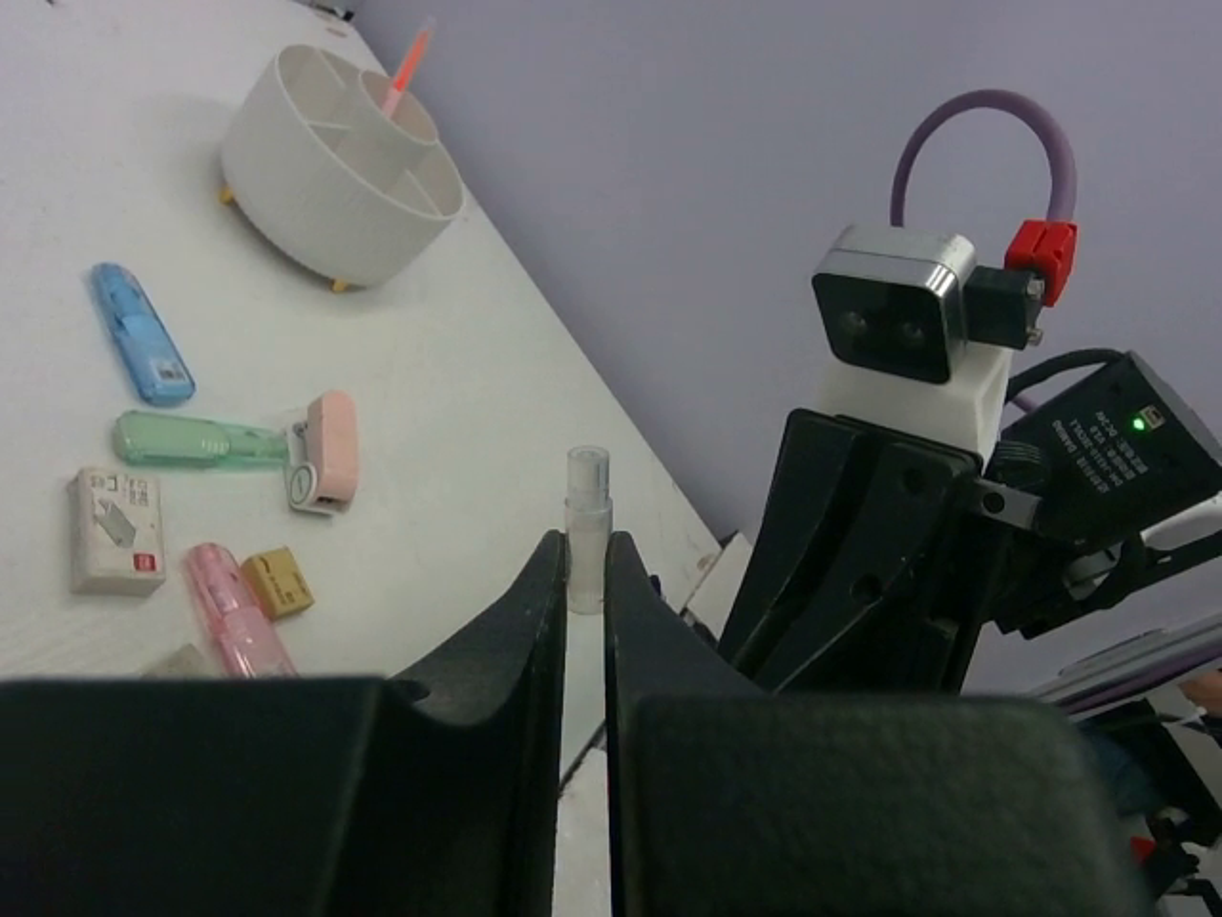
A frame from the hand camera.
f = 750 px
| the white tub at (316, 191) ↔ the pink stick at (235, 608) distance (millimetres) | 266 |
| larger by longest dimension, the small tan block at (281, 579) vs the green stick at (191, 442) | green stick |
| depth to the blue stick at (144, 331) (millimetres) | 376 |
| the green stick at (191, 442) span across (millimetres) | 26 |
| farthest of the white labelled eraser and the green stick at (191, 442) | green stick |
